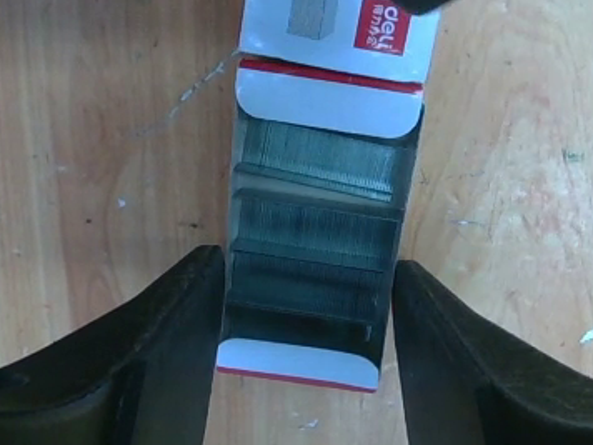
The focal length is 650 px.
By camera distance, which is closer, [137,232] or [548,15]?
[548,15]

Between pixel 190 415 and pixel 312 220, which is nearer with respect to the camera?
pixel 190 415

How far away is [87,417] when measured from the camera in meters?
0.06

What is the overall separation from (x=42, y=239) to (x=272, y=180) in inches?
2.42

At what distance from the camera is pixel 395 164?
0.14 meters

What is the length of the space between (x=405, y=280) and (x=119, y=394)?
70 millimetres

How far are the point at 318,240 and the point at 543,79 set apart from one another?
5.9 cm

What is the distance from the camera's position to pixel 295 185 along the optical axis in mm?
139

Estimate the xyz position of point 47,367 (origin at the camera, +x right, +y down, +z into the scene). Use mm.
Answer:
(-31, 18, 82)

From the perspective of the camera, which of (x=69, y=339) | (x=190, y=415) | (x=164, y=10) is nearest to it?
(x=69, y=339)

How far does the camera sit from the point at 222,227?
154 millimetres

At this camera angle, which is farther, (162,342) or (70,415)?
(162,342)

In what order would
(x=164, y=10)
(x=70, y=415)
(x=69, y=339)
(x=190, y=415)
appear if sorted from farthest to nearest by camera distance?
1. (x=164, y=10)
2. (x=190, y=415)
3. (x=69, y=339)
4. (x=70, y=415)

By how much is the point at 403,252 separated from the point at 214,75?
0.193ft

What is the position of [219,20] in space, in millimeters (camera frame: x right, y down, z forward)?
(-17, -44, 139)

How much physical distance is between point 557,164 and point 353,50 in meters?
0.05

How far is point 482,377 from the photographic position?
0.08 metres

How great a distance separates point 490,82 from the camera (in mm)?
137

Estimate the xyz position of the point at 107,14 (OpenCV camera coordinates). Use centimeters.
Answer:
(-4.1, -4.6, 14.1)

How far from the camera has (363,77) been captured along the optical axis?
12.8cm

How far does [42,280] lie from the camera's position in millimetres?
163

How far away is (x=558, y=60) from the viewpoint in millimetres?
134

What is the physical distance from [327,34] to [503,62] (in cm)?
4.0
